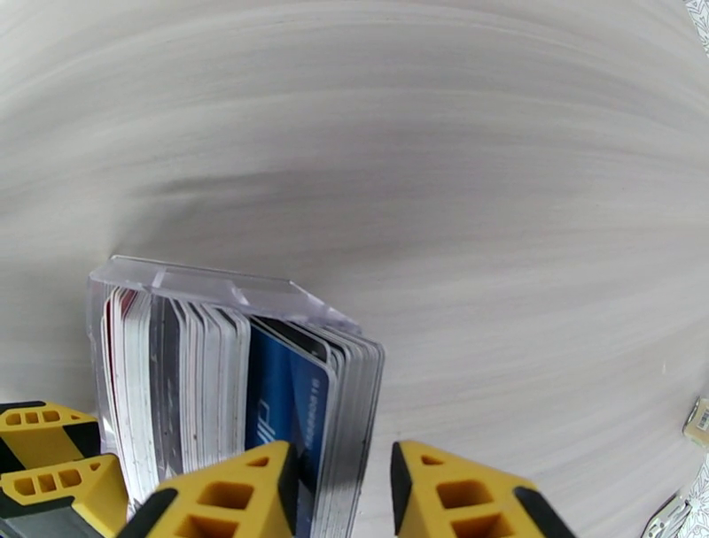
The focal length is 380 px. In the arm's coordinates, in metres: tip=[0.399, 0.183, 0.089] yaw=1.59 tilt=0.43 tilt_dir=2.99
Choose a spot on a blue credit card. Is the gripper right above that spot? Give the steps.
Blue credit card: at (289, 381)
Spot straight below the gripper: (360, 459)
Error right in the image ≈ -0.018 m
Error up in the image ≈ 0.022 m
Image right, in the arm's axes = (cos(yaw), sin(yaw)) = (cos(1.59), sin(1.59)) = (-0.019, 1.000)
Image up, in the arm's axes = (-sin(yaw), cos(yaw)) = (-1.000, -0.019)
Move = error right * image right + error up * image up = -0.018 * (-0.019, 1.000) + 0.022 * (-1.000, -0.019) = (-0.022, -0.018) m
Goal = tip + move = (0.399, 0.183) + (-0.022, -0.018) = (0.377, 0.165) m
Distance to move = sqrt((-0.022)^2 + (-0.018)^2) = 0.028 m
Lined up (within 0.02 m)? 0.028 >= 0.02, so no
